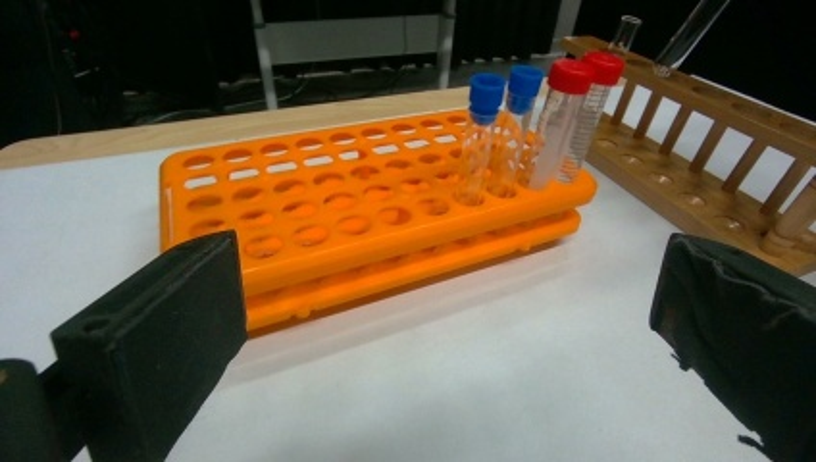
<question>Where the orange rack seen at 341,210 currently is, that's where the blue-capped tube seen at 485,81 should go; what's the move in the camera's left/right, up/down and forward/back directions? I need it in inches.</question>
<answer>left: 2.8 inches, down: 2.3 inches, forward: 1.1 inches</answer>
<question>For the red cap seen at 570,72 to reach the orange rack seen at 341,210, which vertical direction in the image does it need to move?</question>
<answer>down</answer>
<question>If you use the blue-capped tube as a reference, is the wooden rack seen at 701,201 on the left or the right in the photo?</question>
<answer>right</answer>
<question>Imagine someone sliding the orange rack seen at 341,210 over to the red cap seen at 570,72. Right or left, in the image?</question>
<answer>right</answer>
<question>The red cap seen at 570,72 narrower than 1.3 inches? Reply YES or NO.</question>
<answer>YES</answer>
